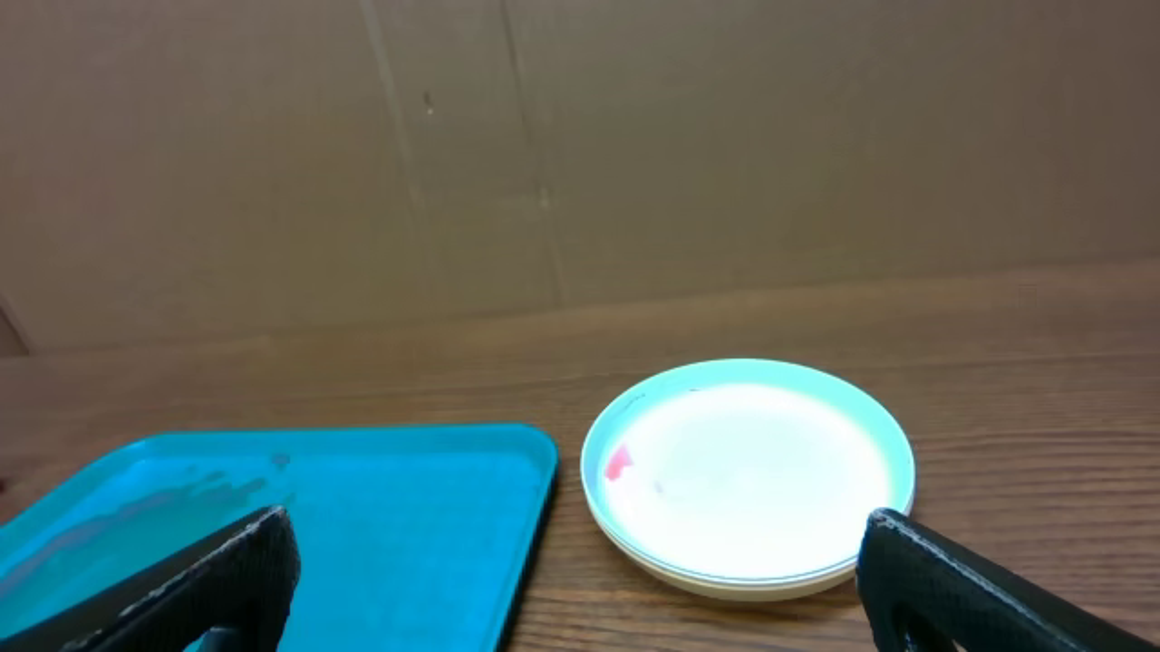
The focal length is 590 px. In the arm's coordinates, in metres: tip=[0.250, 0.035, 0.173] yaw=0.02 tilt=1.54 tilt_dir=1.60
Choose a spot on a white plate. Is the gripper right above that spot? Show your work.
White plate: at (747, 455)
Going straight down, the gripper lands: below the picture
Gap right in the picture ≈ 0.076 m
Gap up in the picture ≈ 0.225 m
Picture right, in the arm's axes = (cos(yaw), sin(yaw)) = (cos(0.02), sin(0.02)) = (1.000, 0.020)
Picture up, in the arm's axes = (-sin(yaw), cos(yaw)) = (-0.020, 1.000)
Move = gap right × picture right + gap up × picture up = 0.076 × (1.000, 0.020) + 0.225 × (-0.020, 1.000) = (0.071, 0.227) m
Target = tip + move = (0.250, 0.035) + (0.071, 0.227) = (0.321, 0.262) m
Length of the move = √(0.071² + 0.227²) = 0.238 m
Lined up (within 0.02 m)? 0.238 ≥ 0.02, so no
